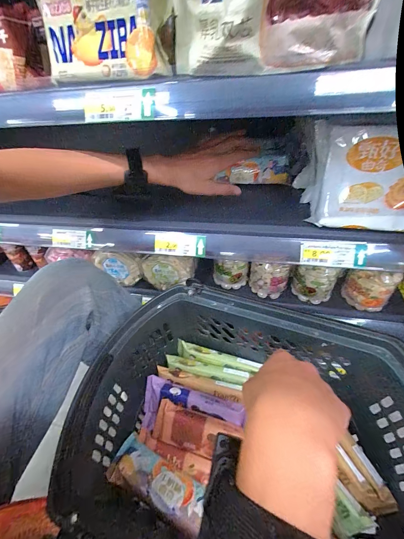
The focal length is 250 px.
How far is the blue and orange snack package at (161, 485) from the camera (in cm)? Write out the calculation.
Edge pixels: (117, 453), (202, 511)
Physical size ≈ 16.3 cm
Size in the image = √((202 - 117)² + (511 - 453)²) = 103 px
Distance = focal length × physical size / size in the image = 250 × 16.3 / 103 = 39.6 cm
